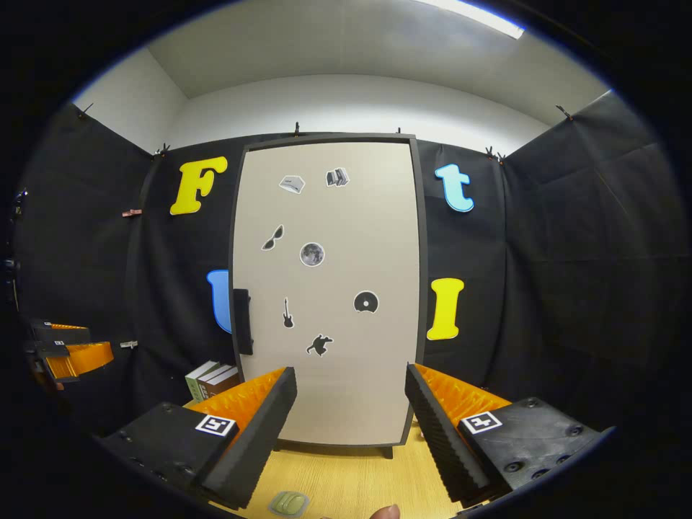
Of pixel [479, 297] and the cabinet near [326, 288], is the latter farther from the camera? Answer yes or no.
No

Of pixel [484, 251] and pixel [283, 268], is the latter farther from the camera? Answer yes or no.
No

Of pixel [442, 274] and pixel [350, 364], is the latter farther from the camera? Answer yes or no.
No

